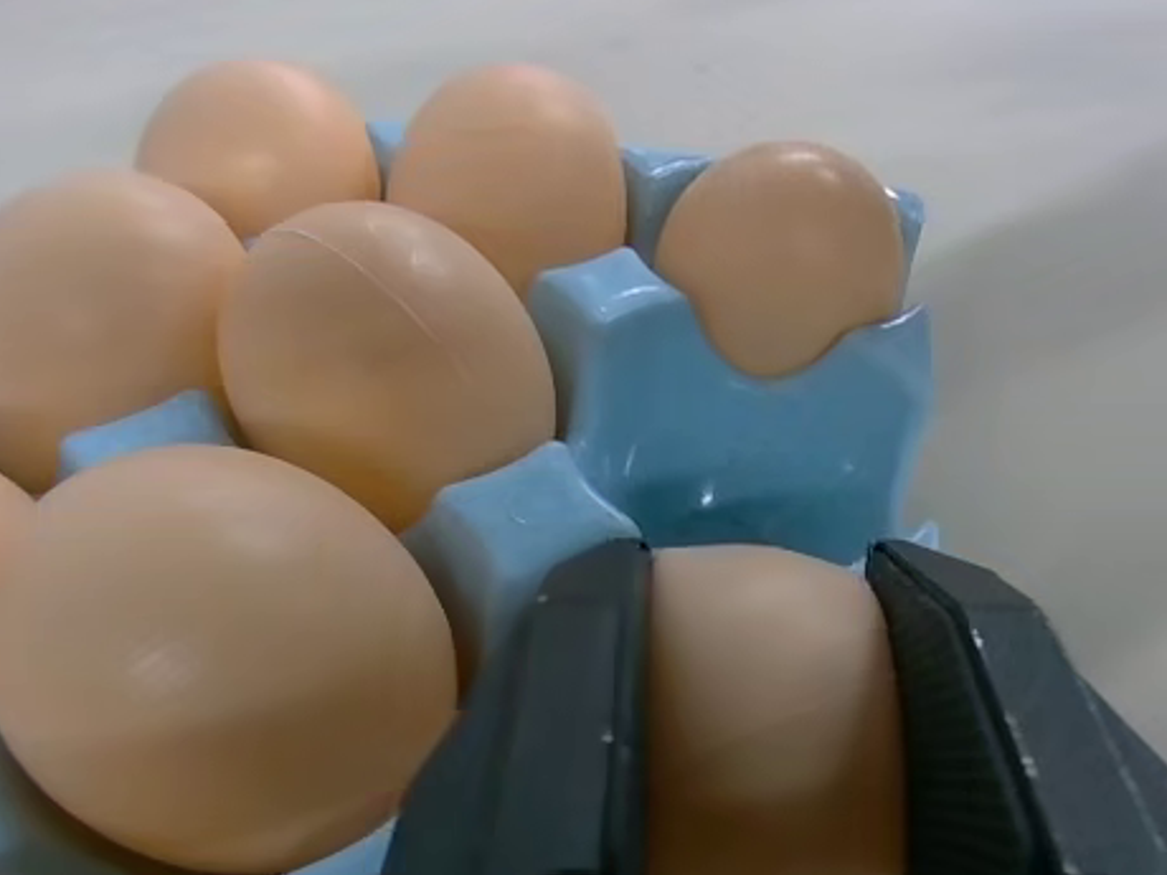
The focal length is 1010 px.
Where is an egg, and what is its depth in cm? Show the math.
Position in the image: (219, 653)
Opposite edges: (104, 832), (326, 484)
Apparent size = sqrt((326 - 104)^2 + (832 - 484)^2) = 413 px
Real size: about 3.4 cm
Depth = focal length * real size / apparent size = 1010 * 3.4 / 413 = 8.3 cm
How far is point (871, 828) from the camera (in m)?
0.078
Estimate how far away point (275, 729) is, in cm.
7.9
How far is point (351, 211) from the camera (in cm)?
11.0
